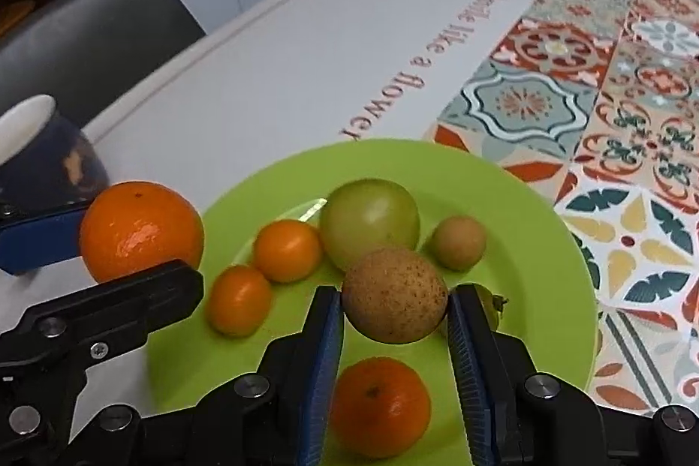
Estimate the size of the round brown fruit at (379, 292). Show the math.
True size ~ 2.6 cm
Opposite edges: (342, 285), (446, 306)
Size in pixels = sqrt((446 - 342)**2 + (306 - 285)**2) = 106 px
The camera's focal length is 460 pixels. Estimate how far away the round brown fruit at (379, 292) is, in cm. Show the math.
Distance = focal length * true size / size in pixels = 460 * 2.6 / 106 = 11.3 cm
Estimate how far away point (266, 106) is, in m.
0.360
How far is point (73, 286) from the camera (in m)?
0.247
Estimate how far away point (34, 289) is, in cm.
24.6
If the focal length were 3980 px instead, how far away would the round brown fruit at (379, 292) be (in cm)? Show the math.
Distance = focal length * true size / size in pixels = 3980 * 2.6 / 106 = 97.6 cm
